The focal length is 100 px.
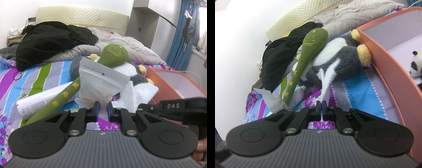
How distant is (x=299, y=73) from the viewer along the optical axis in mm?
310

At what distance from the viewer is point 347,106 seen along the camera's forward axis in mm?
239

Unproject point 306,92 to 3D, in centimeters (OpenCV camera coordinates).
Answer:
(-5.3, 4.7, 36.6)

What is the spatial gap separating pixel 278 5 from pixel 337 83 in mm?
1984

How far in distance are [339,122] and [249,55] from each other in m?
2.083

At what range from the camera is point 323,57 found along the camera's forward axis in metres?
0.278

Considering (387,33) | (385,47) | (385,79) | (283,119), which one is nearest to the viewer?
(283,119)

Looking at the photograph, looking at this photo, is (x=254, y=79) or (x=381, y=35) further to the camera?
(x=254, y=79)

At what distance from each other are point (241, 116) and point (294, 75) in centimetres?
145.4

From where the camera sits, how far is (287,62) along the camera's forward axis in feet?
1.828

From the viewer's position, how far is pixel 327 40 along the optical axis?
0.981ft

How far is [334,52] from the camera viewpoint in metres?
0.258

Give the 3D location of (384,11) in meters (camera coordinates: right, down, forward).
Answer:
(0.416, -0.436, 0.388)

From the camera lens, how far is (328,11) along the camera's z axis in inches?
37.98

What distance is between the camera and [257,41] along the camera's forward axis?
1635 mm

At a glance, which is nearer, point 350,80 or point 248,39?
point 350,80

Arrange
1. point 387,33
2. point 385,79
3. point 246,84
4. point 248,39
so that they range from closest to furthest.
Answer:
point 385,79
point 387,33
point 246,84
point 248,39

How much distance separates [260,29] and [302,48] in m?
2.000

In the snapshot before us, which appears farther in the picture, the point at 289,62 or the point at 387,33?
the point at 289,62

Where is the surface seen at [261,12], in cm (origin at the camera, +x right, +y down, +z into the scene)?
(-121.8, -140.6, 133.7)

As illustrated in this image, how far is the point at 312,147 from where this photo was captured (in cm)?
4.2

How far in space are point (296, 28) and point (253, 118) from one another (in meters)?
0.852

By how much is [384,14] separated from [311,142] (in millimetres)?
697
